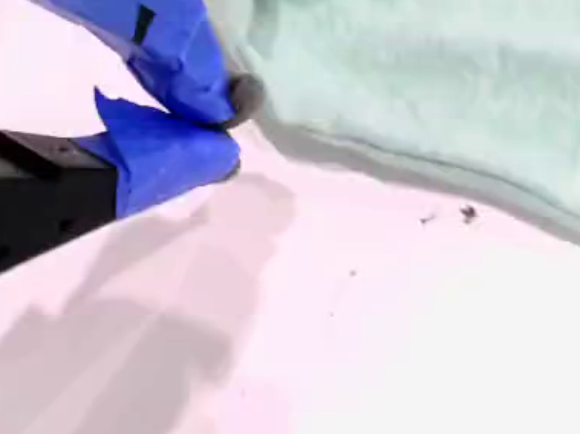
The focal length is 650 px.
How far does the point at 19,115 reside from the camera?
197mm

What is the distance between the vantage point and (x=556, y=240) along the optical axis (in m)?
0.14

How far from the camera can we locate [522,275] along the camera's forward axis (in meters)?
0.14

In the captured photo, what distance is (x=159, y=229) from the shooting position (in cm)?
16.8

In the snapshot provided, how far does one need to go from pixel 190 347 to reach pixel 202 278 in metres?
0.02

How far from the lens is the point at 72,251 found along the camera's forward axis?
0.17m

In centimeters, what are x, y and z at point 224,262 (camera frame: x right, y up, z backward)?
(-1.6, -1.2, -15.9)

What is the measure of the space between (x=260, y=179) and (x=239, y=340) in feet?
0.14

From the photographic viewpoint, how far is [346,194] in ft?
0.52

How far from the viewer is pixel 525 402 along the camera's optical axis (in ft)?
0.43

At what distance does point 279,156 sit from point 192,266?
37mm

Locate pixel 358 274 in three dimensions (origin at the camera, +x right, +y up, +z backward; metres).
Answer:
(0.015, -0.014, -0.149)

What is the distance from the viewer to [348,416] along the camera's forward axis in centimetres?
13.8

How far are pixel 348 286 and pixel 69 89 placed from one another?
0.359 ft

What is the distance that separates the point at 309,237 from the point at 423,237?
2.6 centimetres

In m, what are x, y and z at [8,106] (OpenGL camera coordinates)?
(-0.085, 0.037, -0.200)

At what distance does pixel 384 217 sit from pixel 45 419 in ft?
0.30

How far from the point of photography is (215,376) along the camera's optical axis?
0.15 meters
